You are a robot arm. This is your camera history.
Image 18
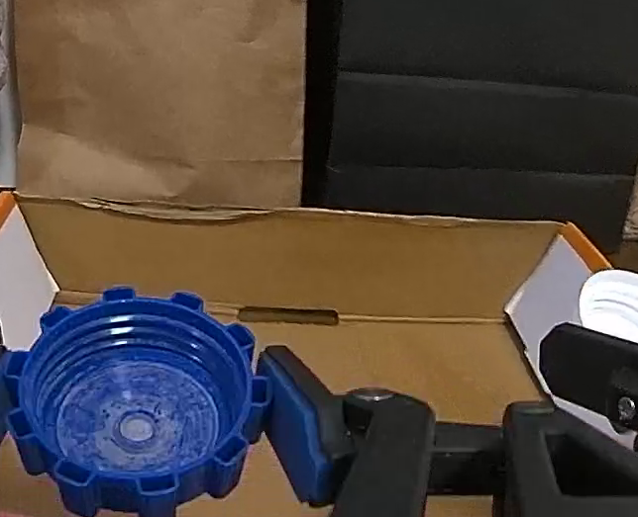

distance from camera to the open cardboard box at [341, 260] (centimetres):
42.2
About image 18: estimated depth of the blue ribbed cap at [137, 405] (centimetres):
14.1
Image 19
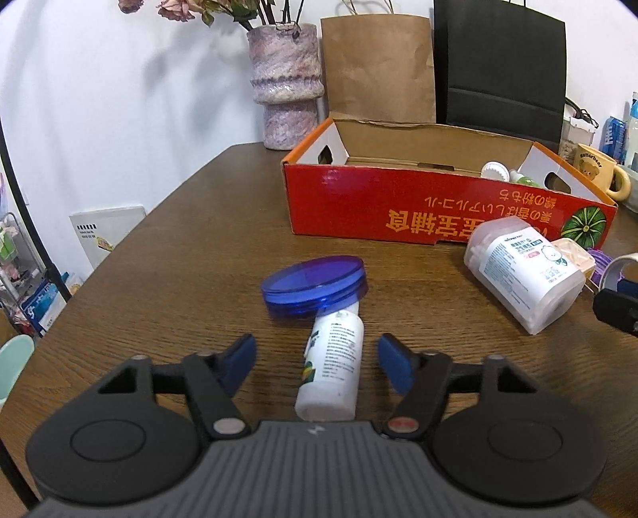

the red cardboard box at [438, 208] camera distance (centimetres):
22.5
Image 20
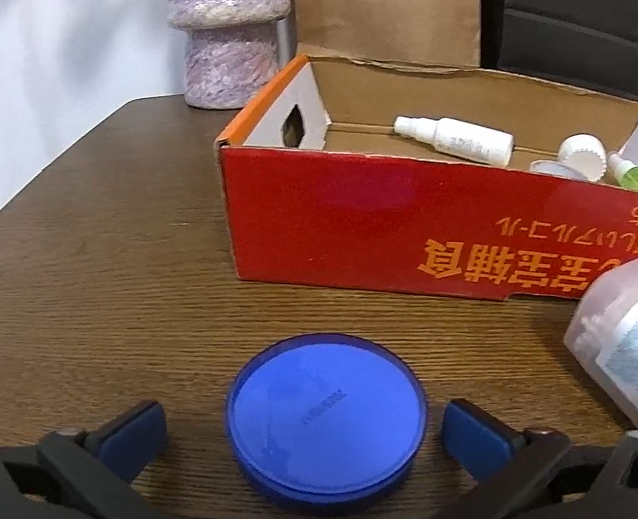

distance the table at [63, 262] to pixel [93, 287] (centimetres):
3.9
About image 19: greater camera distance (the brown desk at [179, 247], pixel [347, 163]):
pixel [347, 163]
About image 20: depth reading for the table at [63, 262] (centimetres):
23.7
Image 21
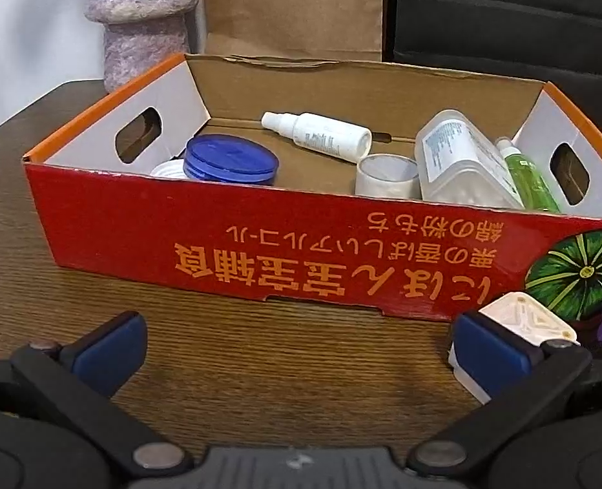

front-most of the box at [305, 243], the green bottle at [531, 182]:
box
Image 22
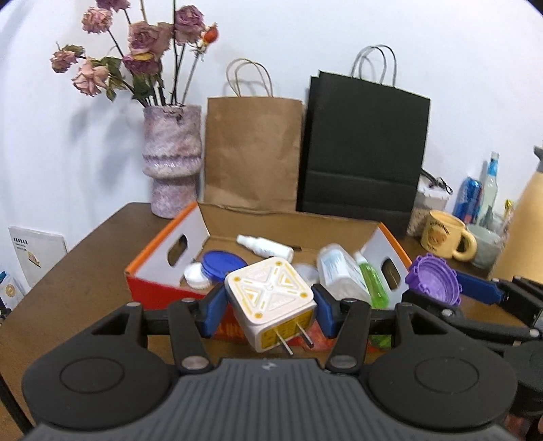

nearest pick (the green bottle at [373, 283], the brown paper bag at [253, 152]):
green bottle
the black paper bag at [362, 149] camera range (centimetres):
45.8
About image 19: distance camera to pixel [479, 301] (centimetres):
19.3
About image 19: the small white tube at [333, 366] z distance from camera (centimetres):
13.3
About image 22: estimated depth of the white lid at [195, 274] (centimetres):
32.7
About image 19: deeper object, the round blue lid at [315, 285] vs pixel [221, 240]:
pixel [221, 240]
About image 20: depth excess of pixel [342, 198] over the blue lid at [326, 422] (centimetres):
4.9
